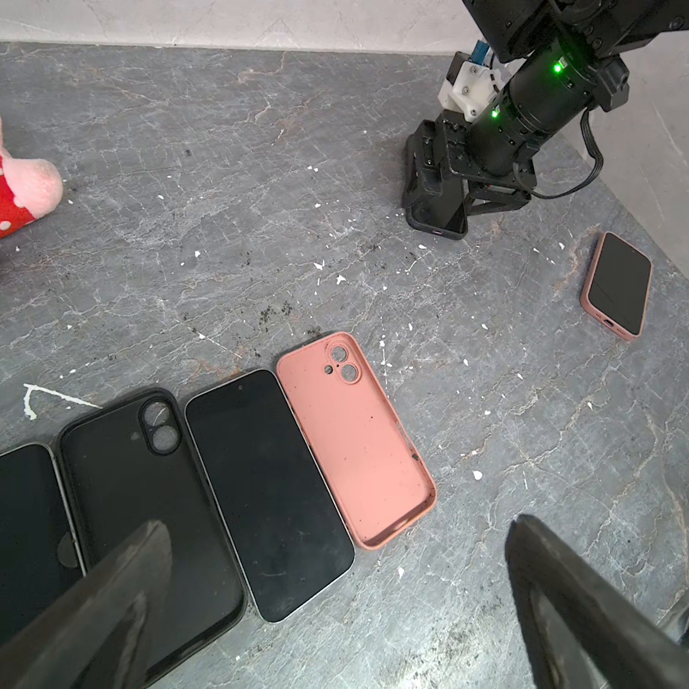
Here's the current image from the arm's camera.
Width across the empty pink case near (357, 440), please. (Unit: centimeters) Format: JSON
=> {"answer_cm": 7.5}
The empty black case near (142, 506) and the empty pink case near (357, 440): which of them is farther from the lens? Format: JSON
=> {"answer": "empty pink case"}
